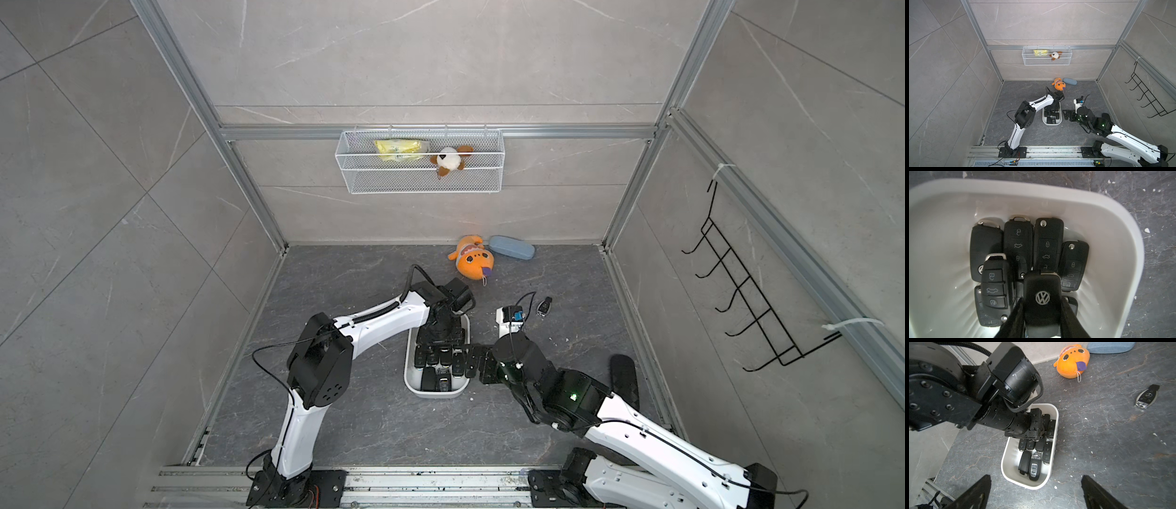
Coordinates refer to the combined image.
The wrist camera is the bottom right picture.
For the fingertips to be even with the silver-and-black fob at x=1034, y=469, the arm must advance 15 centimetres.
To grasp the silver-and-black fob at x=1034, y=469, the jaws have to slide left.
